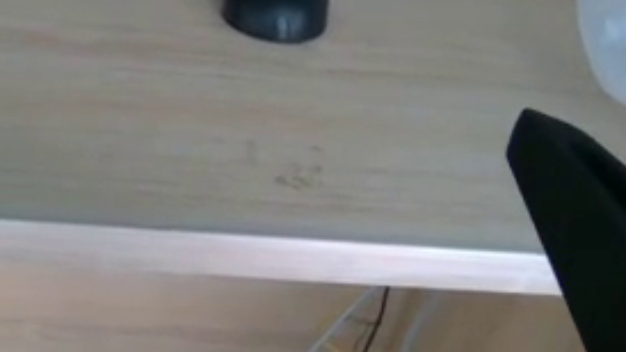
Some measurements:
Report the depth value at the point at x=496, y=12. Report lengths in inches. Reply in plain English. Seen from the camera, the point at x=496, y=12 lies at a depth of 16.3 in.
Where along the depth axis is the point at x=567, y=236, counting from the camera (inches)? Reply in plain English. In camera coordinates, the point at x=567, y=236 has a depth of 4.8 in.
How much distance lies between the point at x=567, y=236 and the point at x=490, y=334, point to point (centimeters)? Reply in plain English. distance from the point at x=567, y=236 to the point at x=490, y=334 is roughly 67.7 cm
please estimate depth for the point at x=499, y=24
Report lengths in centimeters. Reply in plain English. The camera sees the point at x=499, y=24 at a depth of 40.3 cm.
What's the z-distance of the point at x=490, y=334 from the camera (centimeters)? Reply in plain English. In camera coordinates, the point at x=490, y=334 has a depth of 77.1 cm.
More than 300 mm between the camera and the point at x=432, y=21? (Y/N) Y
